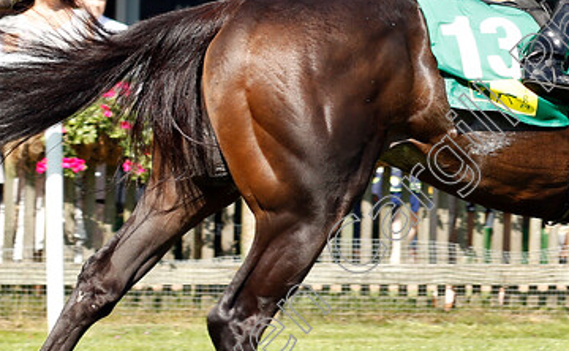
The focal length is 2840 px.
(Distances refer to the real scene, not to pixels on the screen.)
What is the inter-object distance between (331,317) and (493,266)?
2.88ft

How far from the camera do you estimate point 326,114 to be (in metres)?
8.69

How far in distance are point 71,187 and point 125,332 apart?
78 cm

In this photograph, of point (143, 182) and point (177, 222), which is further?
point (143, 182)

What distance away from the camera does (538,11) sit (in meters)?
9.29

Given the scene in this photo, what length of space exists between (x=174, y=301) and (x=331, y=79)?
5.86 m

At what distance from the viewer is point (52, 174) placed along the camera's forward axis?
12824 millimetres

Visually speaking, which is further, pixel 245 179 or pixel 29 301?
pixel 29 301

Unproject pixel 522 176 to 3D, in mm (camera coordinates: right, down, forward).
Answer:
(778, 3, 9278)

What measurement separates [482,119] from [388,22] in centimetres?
45

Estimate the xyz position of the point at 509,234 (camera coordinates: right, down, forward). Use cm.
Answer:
(116, 31, 1463)

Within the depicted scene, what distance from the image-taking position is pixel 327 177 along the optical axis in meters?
8.70

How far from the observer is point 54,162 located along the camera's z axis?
41.7 feet

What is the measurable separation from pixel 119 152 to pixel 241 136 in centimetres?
541

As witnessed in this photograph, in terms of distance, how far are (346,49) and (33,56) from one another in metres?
1.10

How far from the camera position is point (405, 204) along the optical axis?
47.9 ft

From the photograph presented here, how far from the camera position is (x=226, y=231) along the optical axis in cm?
1444

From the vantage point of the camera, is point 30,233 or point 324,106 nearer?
point 324,106

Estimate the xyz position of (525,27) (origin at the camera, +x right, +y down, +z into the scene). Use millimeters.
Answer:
(784, -481, 9215)

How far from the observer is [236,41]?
885 centimetres

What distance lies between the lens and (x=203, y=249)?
1446 cm
